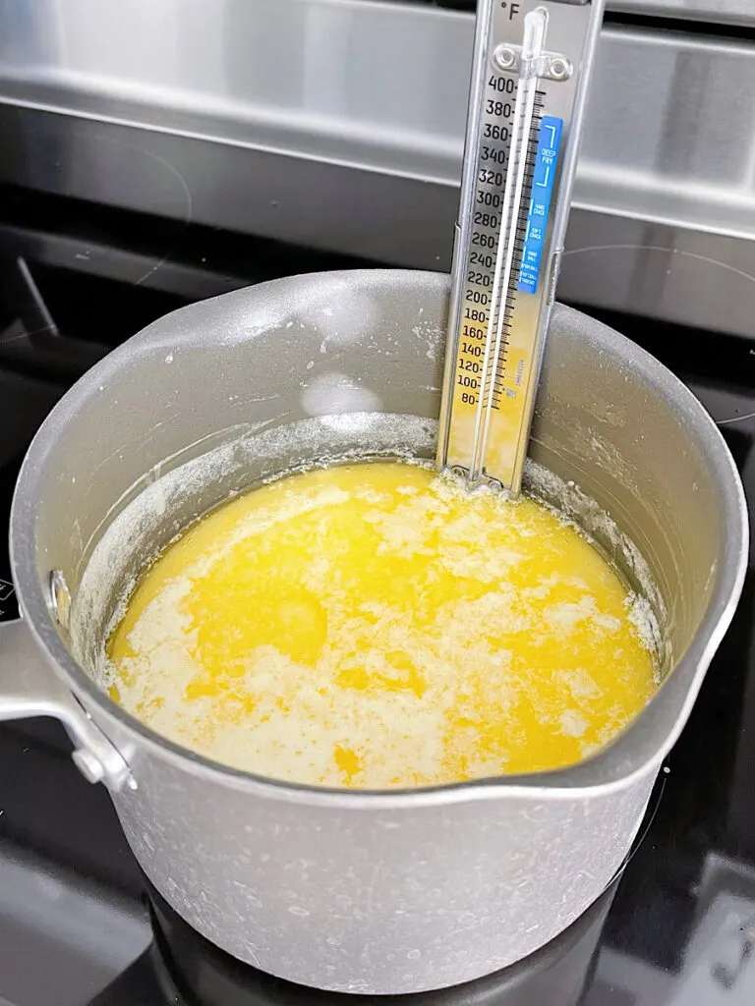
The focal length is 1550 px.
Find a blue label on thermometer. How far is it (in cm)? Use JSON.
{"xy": [541, 202], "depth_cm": 48.7}
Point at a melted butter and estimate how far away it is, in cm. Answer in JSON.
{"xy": [382, 636], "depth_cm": 52.6}
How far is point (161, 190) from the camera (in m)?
0.696
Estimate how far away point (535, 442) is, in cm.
56.0
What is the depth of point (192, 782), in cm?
37.3
